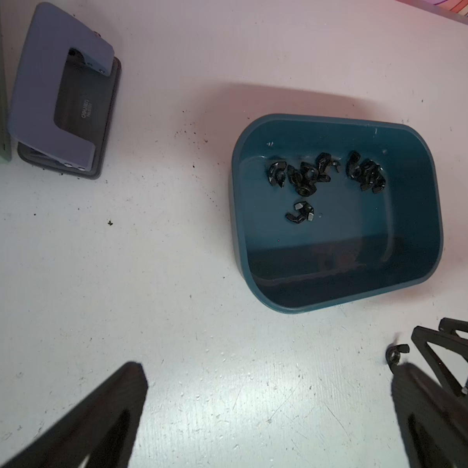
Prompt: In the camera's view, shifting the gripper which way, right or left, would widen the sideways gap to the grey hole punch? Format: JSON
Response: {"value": "right"}

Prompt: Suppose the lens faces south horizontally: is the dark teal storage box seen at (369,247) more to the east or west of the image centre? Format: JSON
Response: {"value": "west"}

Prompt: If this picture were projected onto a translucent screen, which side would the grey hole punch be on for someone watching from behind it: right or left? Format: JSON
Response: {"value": "right"}

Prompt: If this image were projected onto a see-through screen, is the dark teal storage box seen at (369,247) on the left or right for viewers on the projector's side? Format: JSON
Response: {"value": "right"}

